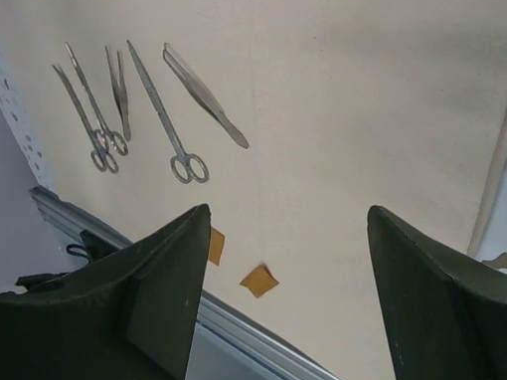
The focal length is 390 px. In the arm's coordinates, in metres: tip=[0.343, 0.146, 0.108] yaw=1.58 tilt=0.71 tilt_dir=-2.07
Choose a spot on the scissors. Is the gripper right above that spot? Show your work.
Scissors: pixel (183, 158)
Spot straight below the gripper: (391, 128)
Offset right in the picture ≈ -0.195 m
Offset up in the picture ≈ -0.089 m
Picture right, in the arm's axes = (cos(yaw), sin(yaw)) = (cos(1.58), sin(1.58)) = (-0.009, 1.000)
Picture up, in the arm's axes = (-sin(yaw), cos(yaw)) = (-1.000, -0.009)
Move = offset right × picture right + offset up × picture up = -0.195 × (-0.009, 1.000) + (-0.089) × (-1.000, -0.009) = (0.091, -0.194) m
Target = tip + move = (0.343, 0.146) + (0.091, -0.194) = (0.434, -0.048) m
Length of the move = √(0.091² + (-0.194)²) = 0.214 m
Lined up (within 0.02 m)? 0.214 ≥ 0.02, so no
